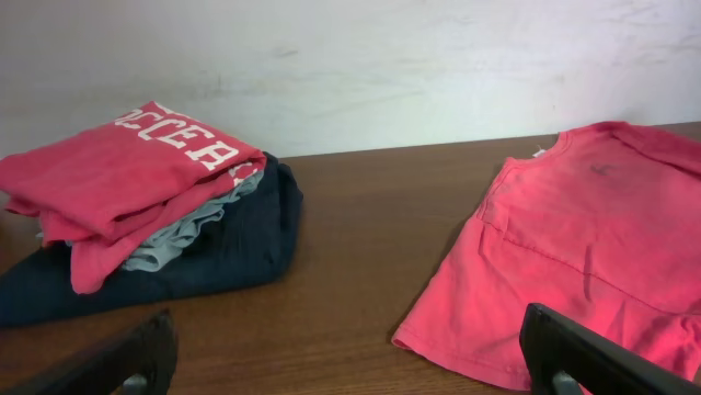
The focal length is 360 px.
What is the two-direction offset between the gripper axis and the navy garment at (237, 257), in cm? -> Left 10.8 cm, then down 12.6 cm.
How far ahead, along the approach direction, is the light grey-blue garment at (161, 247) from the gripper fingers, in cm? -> ~19.5 cm.
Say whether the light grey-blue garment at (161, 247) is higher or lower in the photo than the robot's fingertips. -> Higher.
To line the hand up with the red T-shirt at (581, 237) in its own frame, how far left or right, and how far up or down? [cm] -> Right 24.8 cm, then down 13.4 cm.
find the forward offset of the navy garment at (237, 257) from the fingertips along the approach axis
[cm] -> ~20.6 cm.
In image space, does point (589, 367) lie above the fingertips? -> No.
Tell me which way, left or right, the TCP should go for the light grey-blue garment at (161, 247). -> Left.
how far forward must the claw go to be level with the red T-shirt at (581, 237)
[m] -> ~0.254 m.
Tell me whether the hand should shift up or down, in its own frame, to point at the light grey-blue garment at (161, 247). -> Down.
